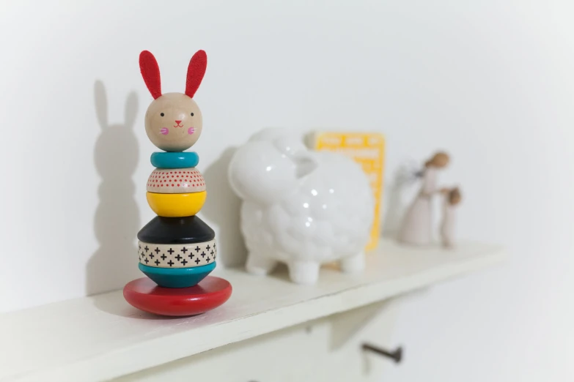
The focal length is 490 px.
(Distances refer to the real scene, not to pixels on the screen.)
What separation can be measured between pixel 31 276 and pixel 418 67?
24.0 inches

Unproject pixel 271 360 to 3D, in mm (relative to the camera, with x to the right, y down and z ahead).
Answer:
(-18, 202, 585)

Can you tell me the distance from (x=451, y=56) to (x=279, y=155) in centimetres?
46

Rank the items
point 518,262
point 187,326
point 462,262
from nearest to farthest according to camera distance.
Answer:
1. point 187,326
2. point 462,262
3. point 518,262

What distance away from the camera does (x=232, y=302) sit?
0.46m

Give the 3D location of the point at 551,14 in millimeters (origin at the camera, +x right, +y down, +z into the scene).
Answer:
(497, -332, 924)

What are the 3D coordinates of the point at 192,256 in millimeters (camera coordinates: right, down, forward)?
(-79, 55, 409)

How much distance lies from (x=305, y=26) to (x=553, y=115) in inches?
23.5

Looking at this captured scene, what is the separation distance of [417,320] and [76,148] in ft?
2.17

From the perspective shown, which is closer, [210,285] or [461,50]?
[210,285]

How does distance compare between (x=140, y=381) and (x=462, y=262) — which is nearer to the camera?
(x=140, y=381)

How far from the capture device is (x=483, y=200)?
0.91m

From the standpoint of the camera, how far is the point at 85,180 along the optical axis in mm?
470

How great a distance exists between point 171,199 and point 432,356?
69 centimetres

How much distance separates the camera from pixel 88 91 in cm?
46

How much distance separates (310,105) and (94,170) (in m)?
0.29

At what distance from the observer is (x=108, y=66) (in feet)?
1.54

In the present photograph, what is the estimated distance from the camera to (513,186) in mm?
935

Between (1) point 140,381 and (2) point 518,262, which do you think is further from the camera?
(2) point 518,262

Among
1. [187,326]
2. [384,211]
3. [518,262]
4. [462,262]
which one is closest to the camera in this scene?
[187,326]

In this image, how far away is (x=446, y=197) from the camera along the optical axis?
724 mm

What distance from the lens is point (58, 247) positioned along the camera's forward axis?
0.46 metres

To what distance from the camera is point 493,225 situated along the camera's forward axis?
0.93 meters
